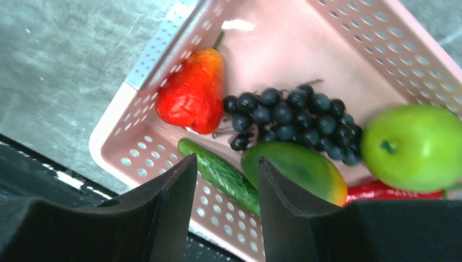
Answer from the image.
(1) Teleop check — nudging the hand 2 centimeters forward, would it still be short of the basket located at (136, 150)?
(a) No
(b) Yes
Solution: (b) Yes
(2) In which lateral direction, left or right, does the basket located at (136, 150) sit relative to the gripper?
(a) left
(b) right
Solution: (a) left
